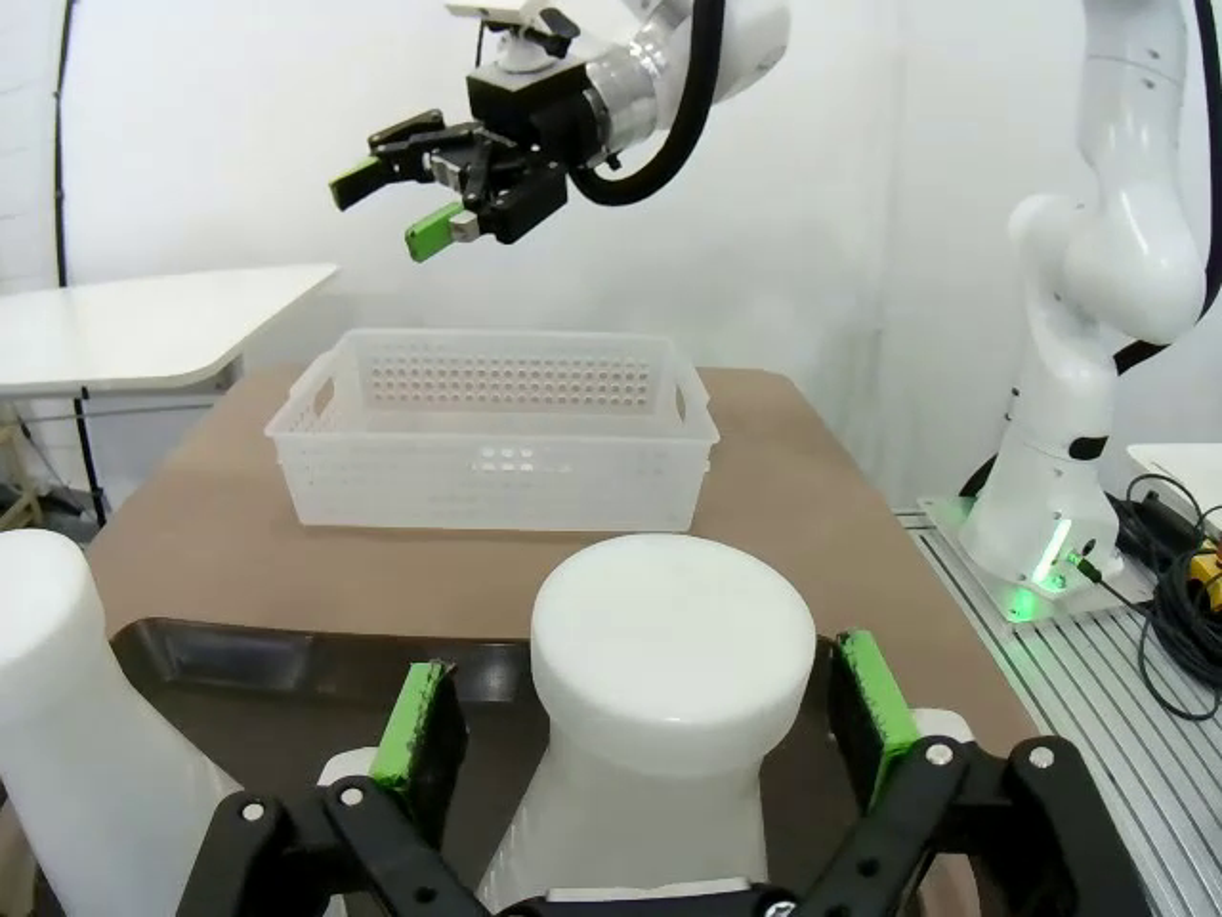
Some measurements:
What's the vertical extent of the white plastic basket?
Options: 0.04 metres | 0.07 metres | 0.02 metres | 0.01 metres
0.07 metres
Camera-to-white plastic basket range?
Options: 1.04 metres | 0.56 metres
0.56 metres
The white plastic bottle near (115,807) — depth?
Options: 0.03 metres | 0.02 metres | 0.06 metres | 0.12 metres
0.12 metres
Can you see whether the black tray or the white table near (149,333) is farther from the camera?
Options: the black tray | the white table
the white table
